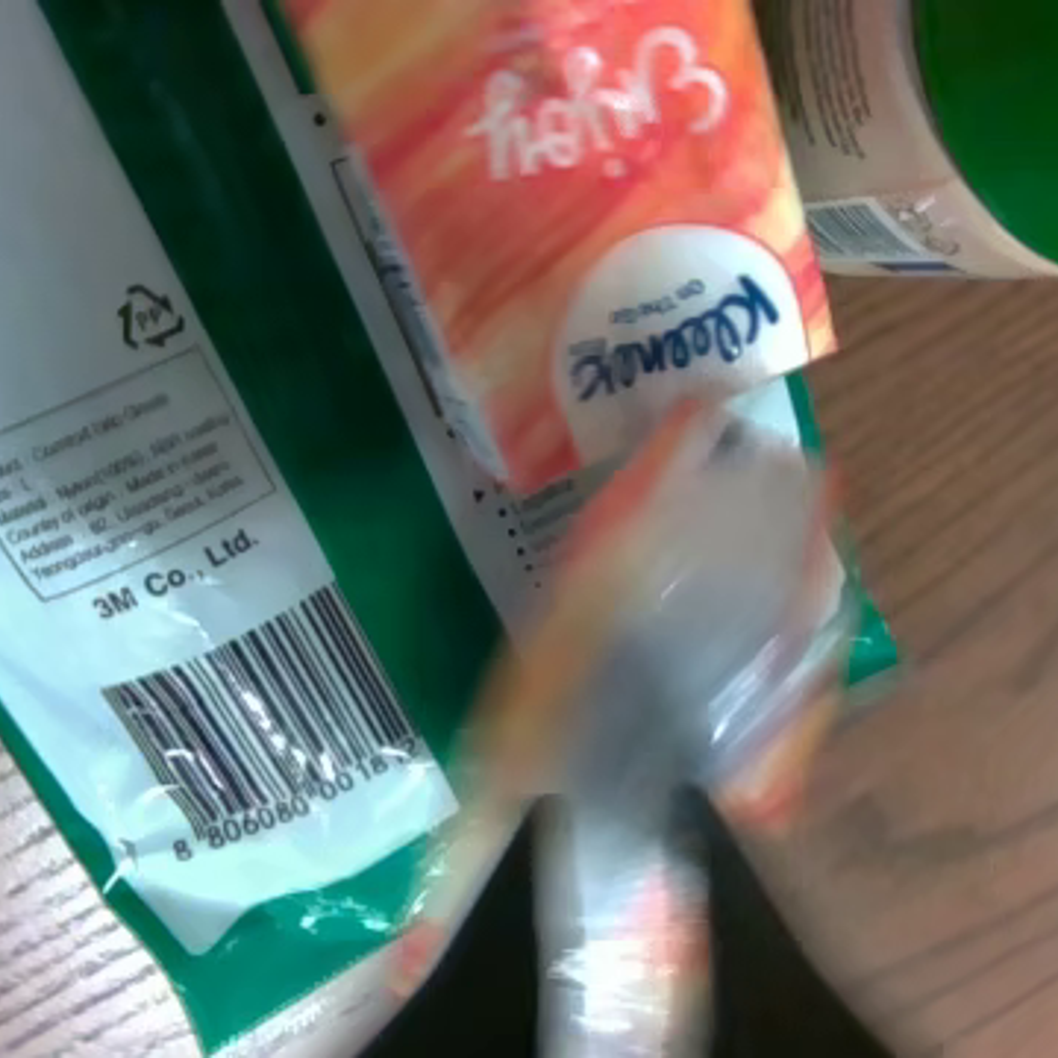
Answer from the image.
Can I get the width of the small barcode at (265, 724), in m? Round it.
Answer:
0.04 m
